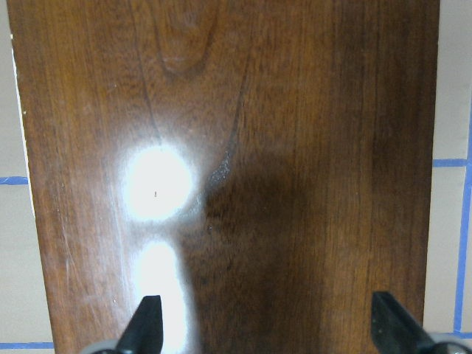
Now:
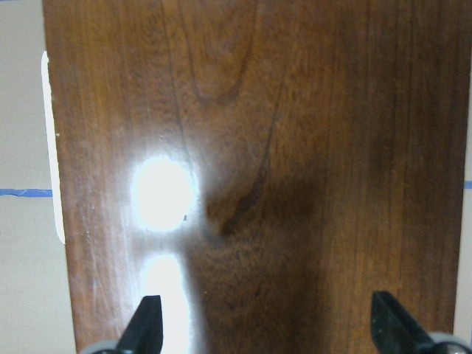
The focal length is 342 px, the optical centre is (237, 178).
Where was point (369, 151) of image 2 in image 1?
[337, 123]
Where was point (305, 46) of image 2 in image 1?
[271, 17]
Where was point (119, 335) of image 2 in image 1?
[94, 314]
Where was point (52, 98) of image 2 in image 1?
[18, 75]
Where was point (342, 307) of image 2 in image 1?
[315, 280]
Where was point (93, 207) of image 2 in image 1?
[63, 185]
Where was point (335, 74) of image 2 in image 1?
[301, 45]
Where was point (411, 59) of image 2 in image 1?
[378, 28]
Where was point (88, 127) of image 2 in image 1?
[54, 103]
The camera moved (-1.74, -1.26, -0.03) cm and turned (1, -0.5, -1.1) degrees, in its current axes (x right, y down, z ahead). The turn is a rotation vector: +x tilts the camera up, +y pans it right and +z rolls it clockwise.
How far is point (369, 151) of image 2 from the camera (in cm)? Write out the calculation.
Same point in image 1: (337, 123)
Lens distortion: small
Without the rotation = (337, 123) rotated by (-1, 0.5, 1.1) degrees = (341, 131)
Parallax in x = 341 - 369 = -28 px
Pixels from centre = 341 - 237 = 104 px
Depth = (focal length * move right - pixels from centre * move ahead) / parallax = (342 * (-1.74) - 104 * (-0.03)) / (-28) = (-595.08 - (-3.12)) / (-28) = -591.96 / (-28) = 21.1 cm
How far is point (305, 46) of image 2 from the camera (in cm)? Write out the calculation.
Same point in image 1: (271, 17)
Lens distortion: small
Without the rotation = (271, 17) rotated by (-1, 0.5, 1.1) degrees = (277, 25)
Parallax in x = 277 - 305 = -28 px
Pixels from centre = 277 - 237 = 40 px
Depth = (focal length * move right - pixels from centre * move ahead) / parallax = (342 * (-1.74) - 40 * (-0.03)) / (-28) = (-595.08 - (-1.2)) / (-28) = -593.88 / (-28) = 21.2 cm
